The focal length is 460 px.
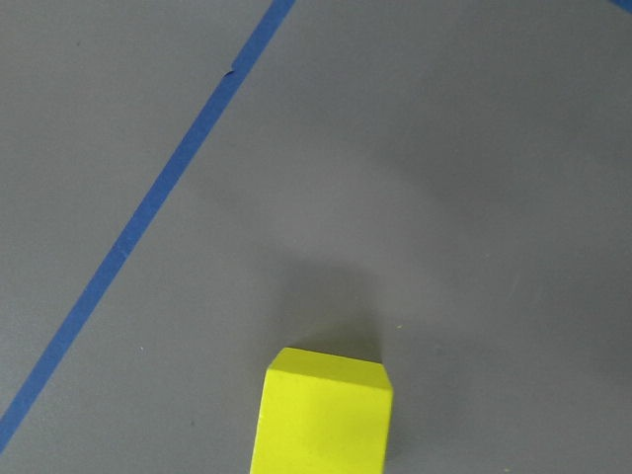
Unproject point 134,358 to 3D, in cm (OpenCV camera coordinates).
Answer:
(-9.3, 6.2, 23.6)

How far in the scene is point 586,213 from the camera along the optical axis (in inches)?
8.80

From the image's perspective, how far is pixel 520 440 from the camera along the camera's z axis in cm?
22.0

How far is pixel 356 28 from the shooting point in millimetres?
236

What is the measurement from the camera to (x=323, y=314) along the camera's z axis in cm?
23.0

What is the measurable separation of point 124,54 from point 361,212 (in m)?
0.15

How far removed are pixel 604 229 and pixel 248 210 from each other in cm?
17.6

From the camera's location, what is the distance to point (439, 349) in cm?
22.5

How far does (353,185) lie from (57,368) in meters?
0.18

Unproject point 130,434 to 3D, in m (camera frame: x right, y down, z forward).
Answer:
(-0.095, 0.100, 0.234)

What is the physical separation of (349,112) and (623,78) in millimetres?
137

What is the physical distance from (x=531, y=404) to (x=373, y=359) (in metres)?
0.08

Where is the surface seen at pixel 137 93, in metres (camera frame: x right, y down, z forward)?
(-0.095, -0.077, 0.243)

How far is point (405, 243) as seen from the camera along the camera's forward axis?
22.9 centimetres

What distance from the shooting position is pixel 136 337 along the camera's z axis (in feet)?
0.78

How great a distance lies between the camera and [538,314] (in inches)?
8.77

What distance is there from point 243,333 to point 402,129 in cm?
13.1

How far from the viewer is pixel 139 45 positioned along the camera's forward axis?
244mm
